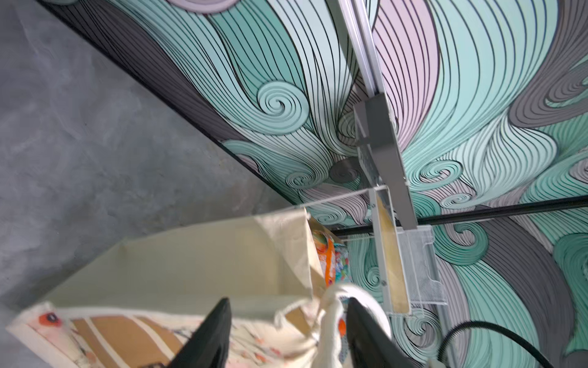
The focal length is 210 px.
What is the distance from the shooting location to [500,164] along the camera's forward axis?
1.905ft

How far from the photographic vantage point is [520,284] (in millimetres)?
688

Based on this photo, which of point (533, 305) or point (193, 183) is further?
point (533, 305)

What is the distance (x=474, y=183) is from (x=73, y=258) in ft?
3.200

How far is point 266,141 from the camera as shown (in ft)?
1.877

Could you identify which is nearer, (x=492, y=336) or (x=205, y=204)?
(x=205, y=204)

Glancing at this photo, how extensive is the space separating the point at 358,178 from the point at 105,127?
650 mm

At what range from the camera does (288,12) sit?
1.056 feet

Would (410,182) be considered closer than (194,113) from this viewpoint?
No

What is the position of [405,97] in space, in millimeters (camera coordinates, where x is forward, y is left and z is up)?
(429, -242, 177)

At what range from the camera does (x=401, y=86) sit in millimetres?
409

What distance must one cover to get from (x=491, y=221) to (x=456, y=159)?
0.422m

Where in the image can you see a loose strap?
[331, 318]

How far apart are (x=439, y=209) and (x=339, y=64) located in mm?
738

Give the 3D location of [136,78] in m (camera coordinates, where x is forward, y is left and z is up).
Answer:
(0.397, 0.297, 0.198)

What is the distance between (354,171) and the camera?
0.665 m

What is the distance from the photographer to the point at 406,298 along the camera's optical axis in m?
0.314

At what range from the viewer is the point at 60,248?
267 mm
